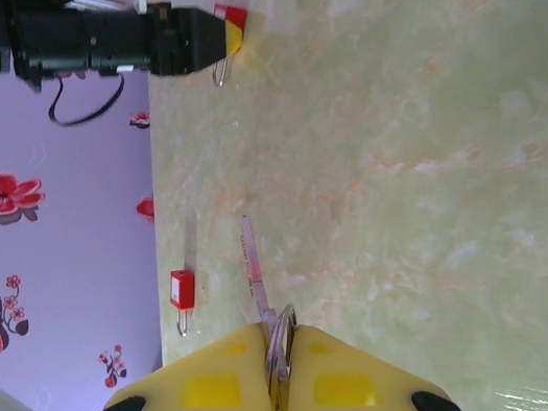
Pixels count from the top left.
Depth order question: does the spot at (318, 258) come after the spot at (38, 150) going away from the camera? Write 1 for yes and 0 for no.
0
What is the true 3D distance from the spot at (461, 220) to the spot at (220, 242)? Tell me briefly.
I'd say 30.3 centimetres.
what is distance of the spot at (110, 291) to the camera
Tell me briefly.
Its depth is about 72.2 centimetres.
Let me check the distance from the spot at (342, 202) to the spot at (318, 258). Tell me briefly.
Just about 5.2 centimetres.
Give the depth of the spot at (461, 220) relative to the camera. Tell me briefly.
22.4 centimetres.
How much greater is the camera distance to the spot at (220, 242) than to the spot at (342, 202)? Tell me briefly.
by 17.2 centimetres
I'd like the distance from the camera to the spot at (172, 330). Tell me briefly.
About 61.6 centimetres from the camera.
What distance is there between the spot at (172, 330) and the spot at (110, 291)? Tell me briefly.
Estimated: 17.9 centimetres.
